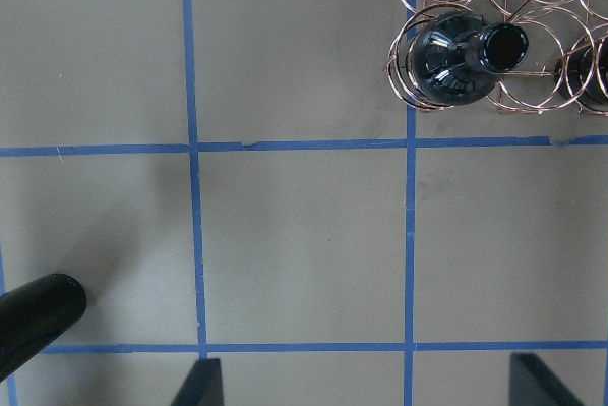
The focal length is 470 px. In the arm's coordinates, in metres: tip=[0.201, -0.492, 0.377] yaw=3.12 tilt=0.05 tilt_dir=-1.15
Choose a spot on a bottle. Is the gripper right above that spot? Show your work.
Bottle: pixel (458, 72)
Going straight down, the gripper lands at: (346, 220)
Offset right in the image ≈ 0.083 m
Offset up in the image ≈ 0.131 m
Image right, in the arm's axes = (cos(yaw), sin(yaw)) = (cos(3.12), sin(3.12)) = (-1.000, 0.022)
Image up, in the arm's axes = (-sin(yaw), cos(yaw)) = (-0.022, -1.000)
Move = offset right × image right + offset up × image up = 0.083 × (-1.000, 0.022) + 0.131 × (-0.022, -1.000) = (-0.086, -0.129) m
Goal = tip + move = (0.201, -0.492) + (-0.086, -0.129) = (0.115, -0.621) m
Length of the move = √((-0.086)² + (-0.129)²) = 0.155 m
Lined up (within 0.02 m)? 0.155 ≥ 0.02, so no
